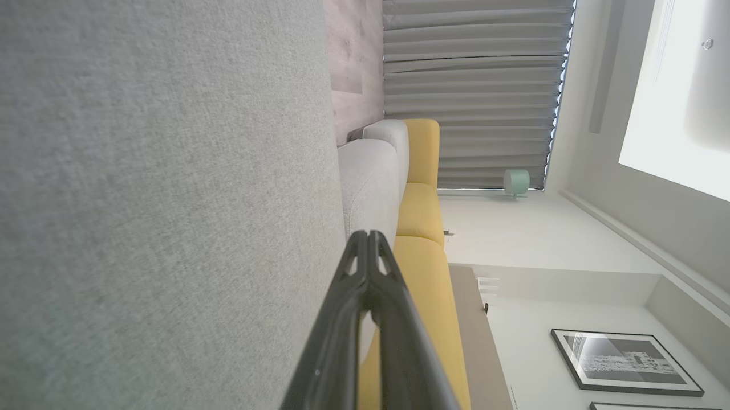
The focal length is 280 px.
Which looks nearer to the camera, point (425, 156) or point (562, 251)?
point (562, 251)

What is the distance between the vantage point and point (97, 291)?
0.318 feet

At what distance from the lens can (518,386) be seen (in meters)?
1.402

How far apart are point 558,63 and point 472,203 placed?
180.9 centimetres

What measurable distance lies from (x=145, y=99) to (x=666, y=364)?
7.670ft

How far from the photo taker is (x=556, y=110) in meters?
3.190

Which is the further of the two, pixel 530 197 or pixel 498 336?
pixel 530 197

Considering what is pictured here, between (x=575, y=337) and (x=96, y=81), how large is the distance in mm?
2217

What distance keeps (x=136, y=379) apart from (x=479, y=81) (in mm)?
3789

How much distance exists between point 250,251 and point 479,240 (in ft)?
7.883

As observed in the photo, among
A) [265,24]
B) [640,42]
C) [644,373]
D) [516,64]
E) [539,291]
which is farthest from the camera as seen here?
[516,64]

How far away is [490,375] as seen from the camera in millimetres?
1184

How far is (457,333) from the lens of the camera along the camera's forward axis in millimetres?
1091

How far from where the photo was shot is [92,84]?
0.093 m

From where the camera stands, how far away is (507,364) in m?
1.524

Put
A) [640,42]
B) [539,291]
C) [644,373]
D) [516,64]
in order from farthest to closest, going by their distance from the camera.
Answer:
[516,64] → [640,42] → [539,291] → [644,373]

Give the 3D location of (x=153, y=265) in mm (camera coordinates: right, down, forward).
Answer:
(-91, 21, 118)

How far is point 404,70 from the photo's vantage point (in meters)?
3.290

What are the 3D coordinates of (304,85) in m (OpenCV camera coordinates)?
(-0.058, -0.128, 0.267)

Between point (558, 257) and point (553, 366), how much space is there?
85.5 cm

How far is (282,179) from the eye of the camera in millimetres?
219

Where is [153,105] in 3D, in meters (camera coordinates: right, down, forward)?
(-0.090, -0.048, 0.115)
